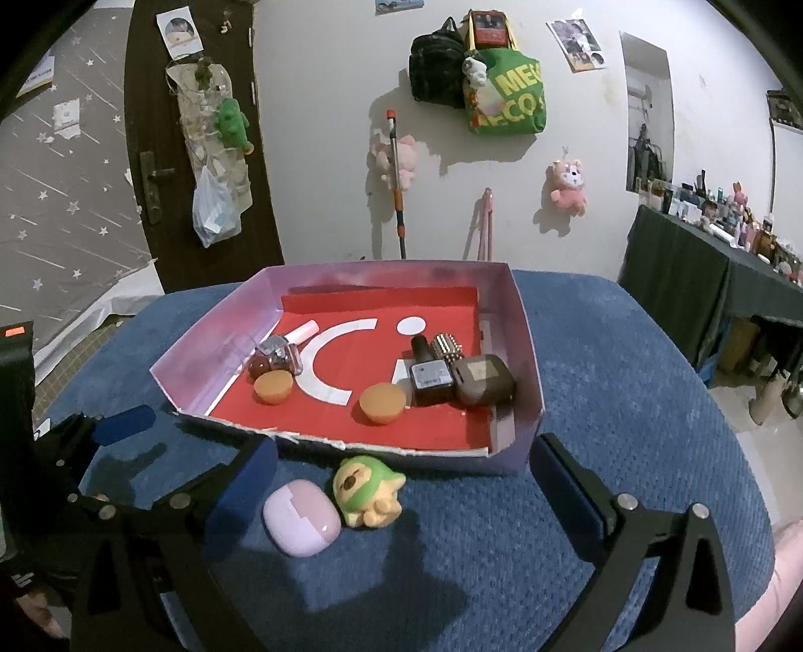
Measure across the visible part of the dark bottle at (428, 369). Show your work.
Physical span: about 3.2 cm
Edge pixels: (410, 372), (448, 366)
Apparent span = sqrt((448 - 410)^2 + (372 - 366)^2) = 38 px
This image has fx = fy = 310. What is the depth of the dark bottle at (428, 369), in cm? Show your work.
Depth = focal length * physical span / apparent span = 310 * 3.2 / 38 = 26.1 cm
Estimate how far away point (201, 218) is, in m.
0.848
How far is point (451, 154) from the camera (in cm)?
112.2
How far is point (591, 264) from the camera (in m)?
1.283
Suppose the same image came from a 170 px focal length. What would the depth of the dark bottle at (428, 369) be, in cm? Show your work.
Depth = focal length * physical span / apparent span = 170 * 3.2 / 38 = 14.3 cm
